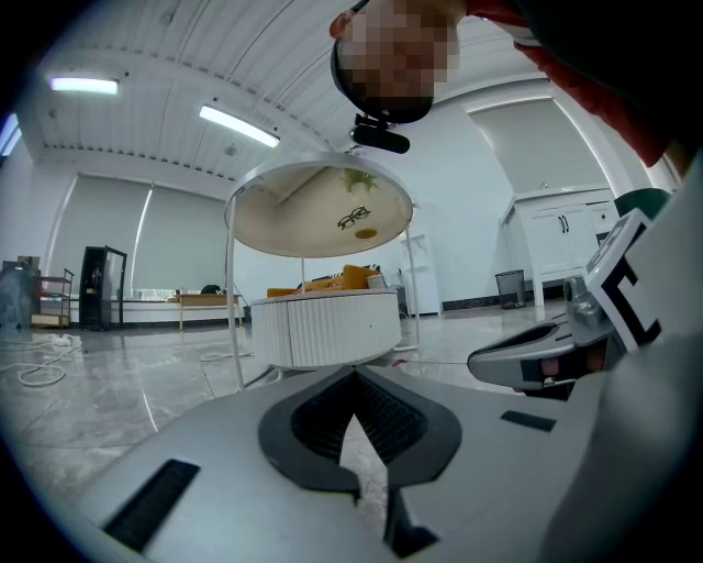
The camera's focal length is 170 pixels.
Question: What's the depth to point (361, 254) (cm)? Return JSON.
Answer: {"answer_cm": 222}

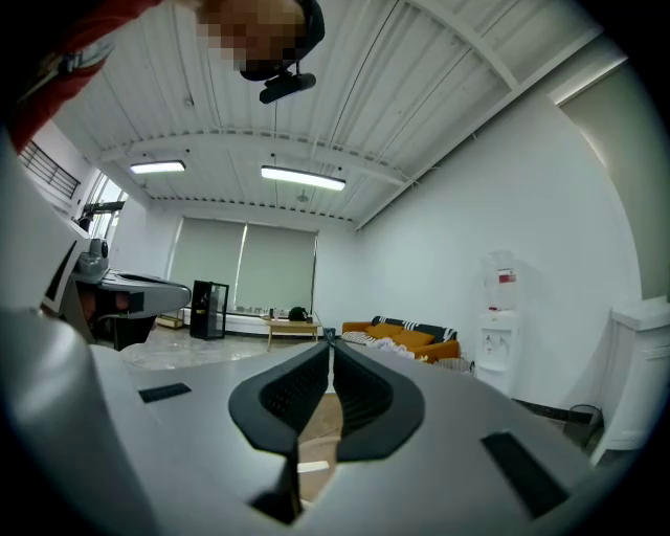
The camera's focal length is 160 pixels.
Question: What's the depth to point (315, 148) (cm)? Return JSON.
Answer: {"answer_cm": 166}

